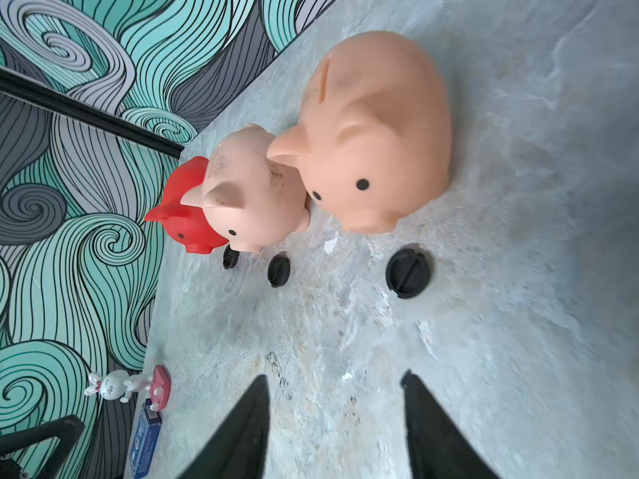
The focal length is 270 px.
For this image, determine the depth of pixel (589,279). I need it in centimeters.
13.9 centimeters
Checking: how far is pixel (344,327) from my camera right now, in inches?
9.6 inches
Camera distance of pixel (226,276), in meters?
0.411 meters
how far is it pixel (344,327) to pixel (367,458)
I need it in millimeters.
91 millimeters
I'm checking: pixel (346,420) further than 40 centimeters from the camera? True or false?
False
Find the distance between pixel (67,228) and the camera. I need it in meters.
0.609 meters
